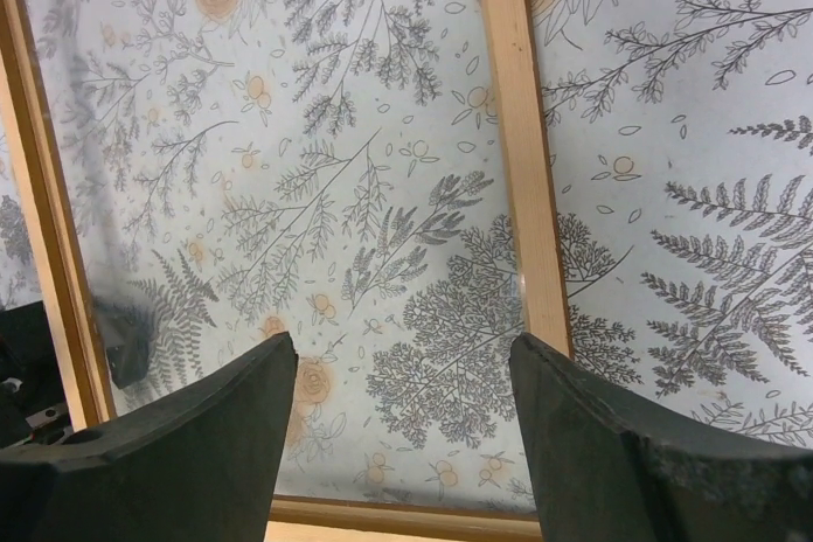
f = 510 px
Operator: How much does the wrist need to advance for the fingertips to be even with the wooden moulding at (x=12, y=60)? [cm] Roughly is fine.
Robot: 24 cm
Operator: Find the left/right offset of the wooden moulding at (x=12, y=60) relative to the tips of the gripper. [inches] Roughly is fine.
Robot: left: 10 in
